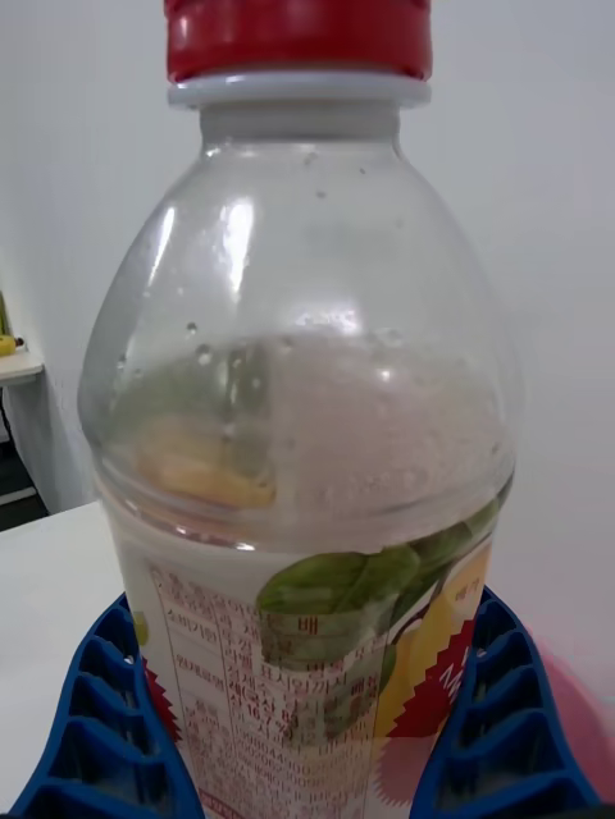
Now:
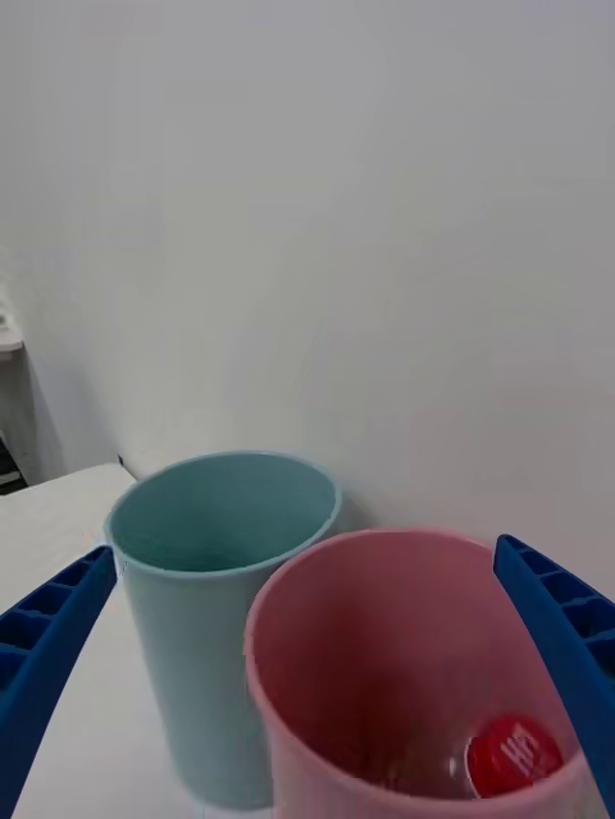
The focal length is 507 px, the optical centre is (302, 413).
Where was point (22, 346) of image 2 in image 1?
[42, 369]
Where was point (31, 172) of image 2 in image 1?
[59, 210]
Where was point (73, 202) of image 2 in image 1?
[99, 243]
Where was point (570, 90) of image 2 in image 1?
[590, 203]
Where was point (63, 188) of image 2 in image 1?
[90, 229]
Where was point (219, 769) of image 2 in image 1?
out of view
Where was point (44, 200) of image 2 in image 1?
[71, 237]
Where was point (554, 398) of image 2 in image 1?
[572, 490]
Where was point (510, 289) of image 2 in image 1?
[530, 382]
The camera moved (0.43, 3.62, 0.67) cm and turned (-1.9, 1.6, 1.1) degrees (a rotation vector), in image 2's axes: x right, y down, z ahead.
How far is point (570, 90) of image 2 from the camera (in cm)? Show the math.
Same point in image 1: (590, 203)
Lens distortion: too large to triangulate
Depth ≈ 21.0 cm
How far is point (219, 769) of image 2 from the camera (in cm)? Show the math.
Same point in image 1: out of view, so can't triangulate
Depth ≈ 35.6 cm
